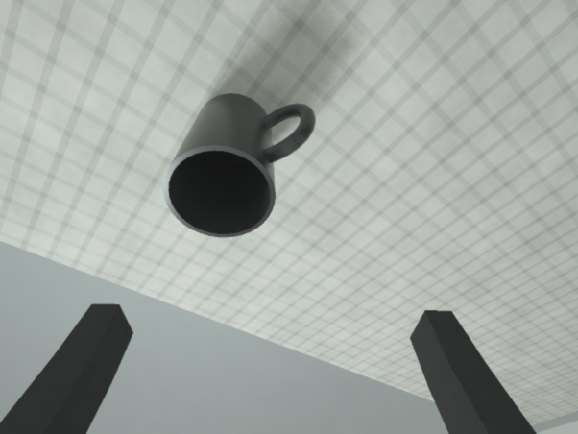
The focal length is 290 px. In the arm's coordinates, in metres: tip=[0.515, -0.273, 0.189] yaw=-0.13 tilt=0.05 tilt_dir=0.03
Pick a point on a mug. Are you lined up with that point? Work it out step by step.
Mug: at (227, 178)
Where the gripper would land: (267, 134)
Error right in the image ≈ -0.035 m
Error up in the image ≈ -0.029 m
Image right, in the arm's axes = (cos(yaw), sin(yaw)) = (cos(-0.13), sin(-0.13)) = (0.992, -0.130)
Image up, in the arm's axes = (-sin(yaw), cos(yaw)) = (0.130, 0.992)
Move = error right × image right + error up × image up = -0.035 × (0.992, -0.130) + (-0.029) × (0.130, 0.992) = (-0.038, -0.024) m
Goal = tip + move = (0.515, -0.273) + (-0.038, -0.024) = (0.477, -0.297) m
Length of the move = √((-0.038)² + (-0.024)²) = 0.045 m
Lined up (within 0.02 m)? 0.045 ≥ 0.02, so no
